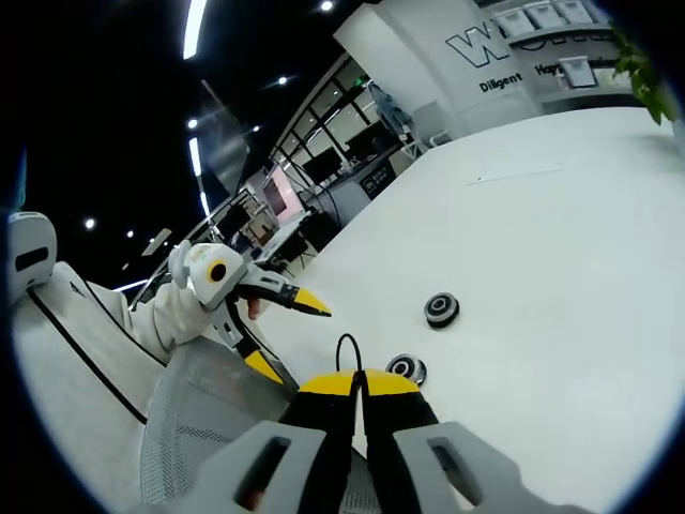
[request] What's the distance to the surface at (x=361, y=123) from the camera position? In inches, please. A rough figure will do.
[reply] It's about 135 in away.
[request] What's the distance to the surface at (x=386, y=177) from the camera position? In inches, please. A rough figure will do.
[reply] It's about 94 in away.
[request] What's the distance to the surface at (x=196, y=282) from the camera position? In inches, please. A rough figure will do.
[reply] It's about 8 in away.
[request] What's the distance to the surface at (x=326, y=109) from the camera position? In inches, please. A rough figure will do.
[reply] It's about 140 in away.
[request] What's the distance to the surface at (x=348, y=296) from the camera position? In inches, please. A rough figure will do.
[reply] It's about 17 in away.
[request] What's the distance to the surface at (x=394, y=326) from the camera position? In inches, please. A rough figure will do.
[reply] It's about 12 in away.
